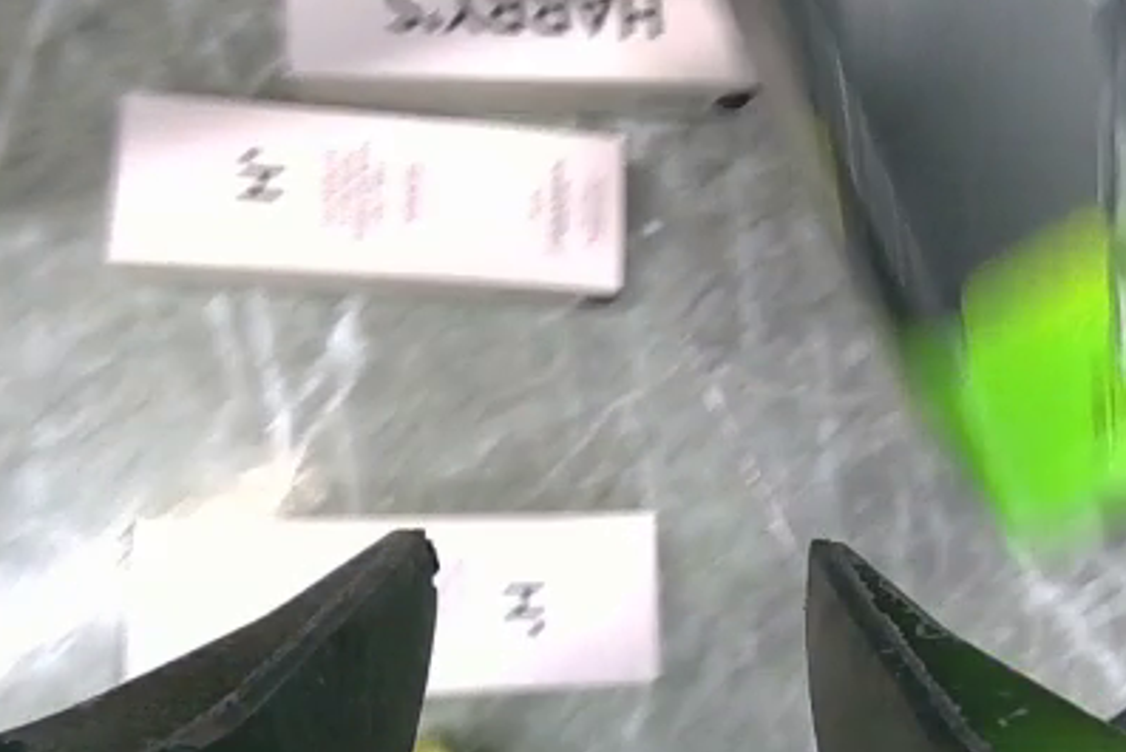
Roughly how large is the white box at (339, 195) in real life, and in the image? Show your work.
Real size ≈ 16.4 cm
Edge pixels: (115, 179), (621, 216)
Size in the image = √((621 − 115)² + (216 − 179)²) = 507 px
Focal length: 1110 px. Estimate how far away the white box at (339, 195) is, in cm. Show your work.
Distance = focal length × real size ÷ size in the image = 1110 × 16.4 ÷ 507 = 35.9 cm
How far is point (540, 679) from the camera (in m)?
0.360
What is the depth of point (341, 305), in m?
0.395
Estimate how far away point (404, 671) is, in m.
0.134
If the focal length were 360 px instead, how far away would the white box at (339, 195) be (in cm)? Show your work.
Distance = focal length × real size ÷ size in the image = 360 × 16.4 ÷ 507 = 11.6 cm
